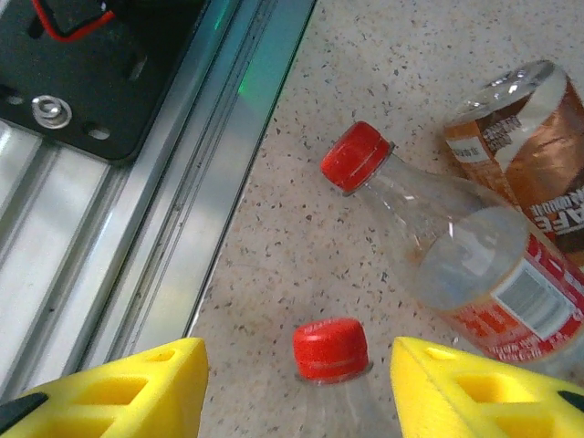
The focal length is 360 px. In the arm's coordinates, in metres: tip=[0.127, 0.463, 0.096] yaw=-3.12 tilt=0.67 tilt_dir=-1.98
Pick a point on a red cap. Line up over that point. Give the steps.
Red cap: at (329, 346)
Spot straight below the gripper: (244, 318)
Error right in the picture ≈ 0.026 m
Error up in the picture ≈ -0.007 m
Picture right, in the arm's axes = (cos(yaw), sin(yaw)) = (cos(-3.12), sin(-3.12)) = (-1.000, -0.022)
Picture up, in the arm's axes = (-sin(yaw), cos(yaw)) = (0.022, -1.000)
Move = error right * picture right + error up * picture up = 0.026 * (-1.000, -0.022) + (-0.007) * (0.022, -1.000) = (-0.026, 0.006) m
Target = tip + move = (0.127, 0.463) + (-0.026, 0.006) = (0.101, 0.469) m
Distance to move = sqrt((-0.026)^2 + 0.006^2) = 0.027 m
Already lined up (within 0.02 m)? 0.027 >= 0.02, so no
